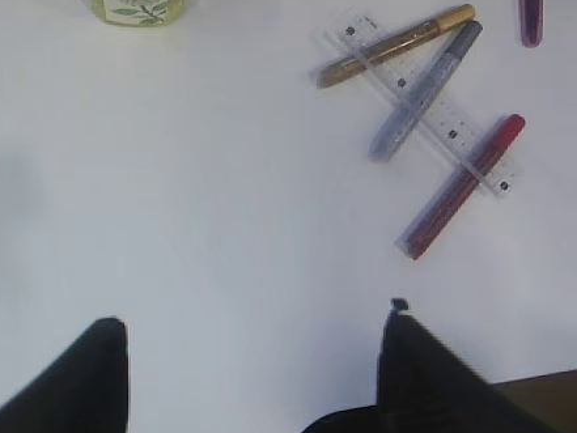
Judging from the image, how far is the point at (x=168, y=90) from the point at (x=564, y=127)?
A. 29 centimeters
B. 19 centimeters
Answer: A. 29 centimeters
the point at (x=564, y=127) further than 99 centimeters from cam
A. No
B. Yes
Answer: A. No
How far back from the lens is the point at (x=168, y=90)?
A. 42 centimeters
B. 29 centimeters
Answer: A. 42 centimeters
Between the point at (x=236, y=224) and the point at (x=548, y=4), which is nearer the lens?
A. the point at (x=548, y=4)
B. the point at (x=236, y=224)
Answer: B. the point at (x=236, y=224)
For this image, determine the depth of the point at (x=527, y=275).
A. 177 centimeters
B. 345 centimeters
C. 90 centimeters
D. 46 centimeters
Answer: D. 46 centimeters
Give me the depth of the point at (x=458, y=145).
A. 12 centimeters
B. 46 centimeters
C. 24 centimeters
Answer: B. 46 centimeters
